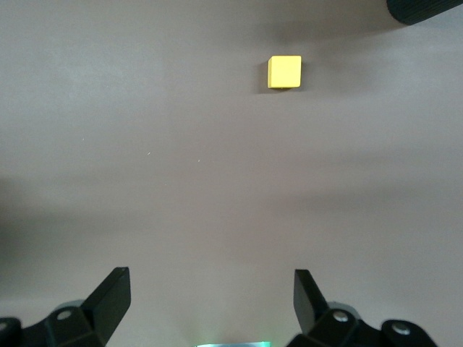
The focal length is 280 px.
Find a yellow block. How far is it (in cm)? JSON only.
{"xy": [286, 72], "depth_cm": 47.1}
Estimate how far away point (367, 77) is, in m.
0.52
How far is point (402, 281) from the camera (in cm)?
61.5
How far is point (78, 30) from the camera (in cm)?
50.1
